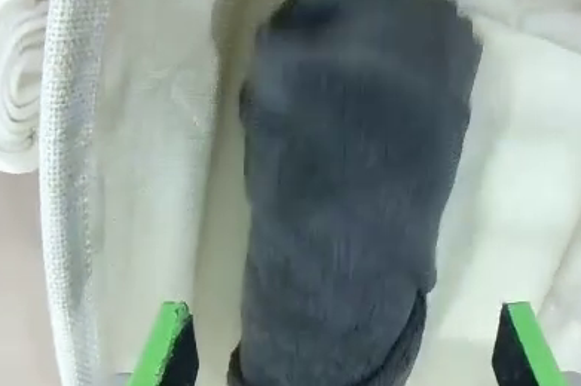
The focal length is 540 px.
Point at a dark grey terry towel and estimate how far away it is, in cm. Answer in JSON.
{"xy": [355, 94], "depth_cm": 15.3}
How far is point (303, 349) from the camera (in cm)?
18.9
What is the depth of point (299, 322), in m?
0.18
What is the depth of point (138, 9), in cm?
13.4
